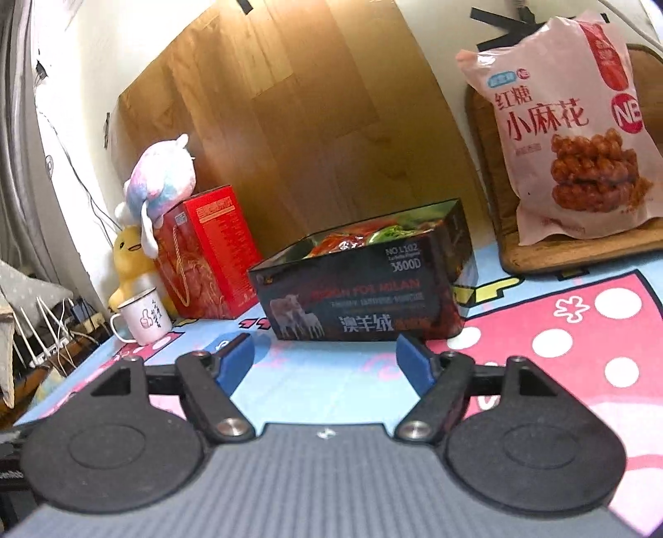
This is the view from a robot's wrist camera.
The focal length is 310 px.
How much distance separates the camera from the wooden board @ (572, 248)?
Answer: The estimated depth of the wooden board @ (572, 248) from the camera is 8.4 inches.
I'm trying to figure out if the surface at (392, 224) or the black open box @ (365, 298) is closer to the camera. Which?
Answer: Checking the surface at (392, 224) against the black open box @ (365, 298), the one with less depth is the black open box @ (365, 298).
In this image, which is closer: the surface at (159, 270) or the large pink snack bag @ (572, 137)?
Answer: Of the surface at (159, 270) and the large pink snack bag @ (572, 137), the shallower in depth is the large pink snack bag @ (572, 137).
Of the surface at (374, 189) and the surface at (560, 201), which sits deeper in the scene?
Answer: Between the surface at (374, 189) and the surface at (560, 201), the more distant from the lens is the surface at (374, 189).
how far away is the surface at (570, 207) from the camera in this shot
Answer: From the viewpoint of this photo, the surface at (570, 207) is 9.1 inches away.
So how far away from us is the surface at (146, 174) in this picture?
Answer: The surface at (146, 174) sits 16.7 inches from the camera.
I'd like the distance from the camera to the surface at (163, 300).
Answer: The surface at (163, 300) sits 21.2 inches from the camera.
